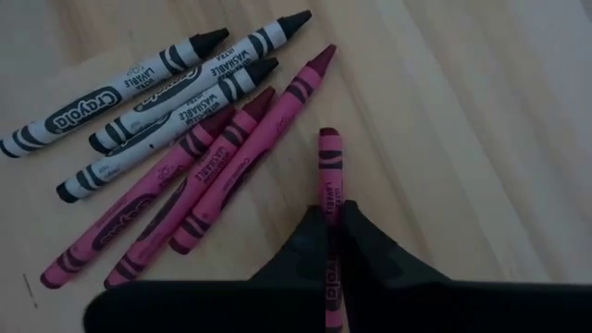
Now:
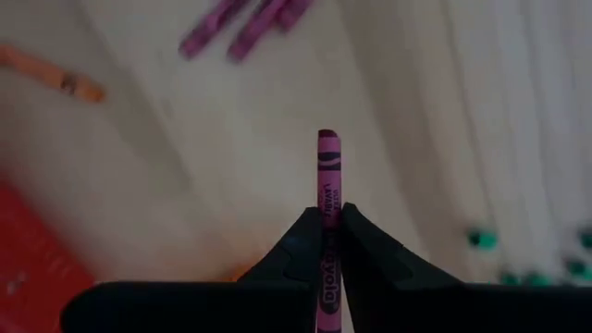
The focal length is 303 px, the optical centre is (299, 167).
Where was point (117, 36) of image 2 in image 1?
out of view
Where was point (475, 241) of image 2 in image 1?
out of view
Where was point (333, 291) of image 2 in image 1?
on the gripper
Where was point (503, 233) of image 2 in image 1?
out of view
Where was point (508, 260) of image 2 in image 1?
out of view
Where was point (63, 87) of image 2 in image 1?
out of view
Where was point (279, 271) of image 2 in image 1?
on the gripper
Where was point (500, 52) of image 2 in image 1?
[493, 268]
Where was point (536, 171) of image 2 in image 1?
out of view
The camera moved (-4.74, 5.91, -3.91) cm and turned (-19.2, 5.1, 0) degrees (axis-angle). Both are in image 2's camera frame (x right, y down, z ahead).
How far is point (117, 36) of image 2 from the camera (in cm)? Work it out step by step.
Same point in image 1: out of view, so can't triangulate
Depth ≈ 14.6 cm
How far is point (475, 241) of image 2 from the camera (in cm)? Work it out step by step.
Same point in image 1: out of view, so can't triangulate
Depth ≈ 19.6 cm
